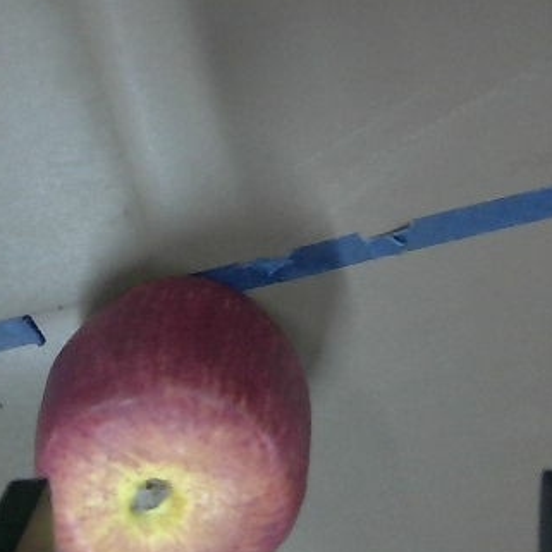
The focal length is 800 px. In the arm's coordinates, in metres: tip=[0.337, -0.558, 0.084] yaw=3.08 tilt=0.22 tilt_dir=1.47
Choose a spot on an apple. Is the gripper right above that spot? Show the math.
Apple: pixel (172, 423)
Going straight down, the gripper lands at: (282, 391)
Gap right in the image: about -0.026 m
Gap up in the image: about 0.001 m
Image right, in the arm's axes = (cos(yaw), sin(yaw)) = (cos(3.08), sin(3.08)) = (-0.998, 0.062)
Image up, in the arm's axes = (-sin(yaw), cos(yaw)) = (-0.062, -0.998)
Move = gap right * image right + gap up * image up = -0.026 * (-0.998, 0.062) + 0.001 * (-0.062, -0.998) = (0.026, -0.003) m
New position = tip + move = (0.337, -0.558) + (0.026, -0.003) = (0.363, -0.561) m
Distance to move = sqrt(0.026^2 + (-0.003)^2) = 0.026 m
Lined up (within 0.02 m)? 0.026 >= 0.02, so no
